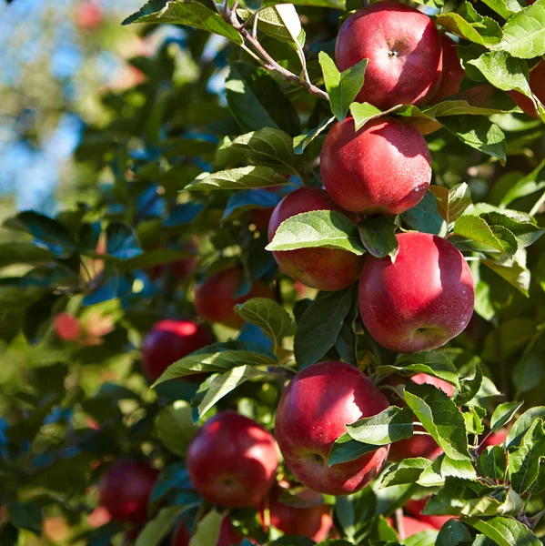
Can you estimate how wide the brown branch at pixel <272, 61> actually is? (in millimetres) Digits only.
7
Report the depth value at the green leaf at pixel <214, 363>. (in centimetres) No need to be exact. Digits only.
70
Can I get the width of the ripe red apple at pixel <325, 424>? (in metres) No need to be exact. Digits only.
0.07
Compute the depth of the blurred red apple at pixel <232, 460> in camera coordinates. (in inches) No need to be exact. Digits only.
32
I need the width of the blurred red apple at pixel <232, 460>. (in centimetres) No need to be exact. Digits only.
7
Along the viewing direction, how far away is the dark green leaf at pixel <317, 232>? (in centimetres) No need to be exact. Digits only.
63
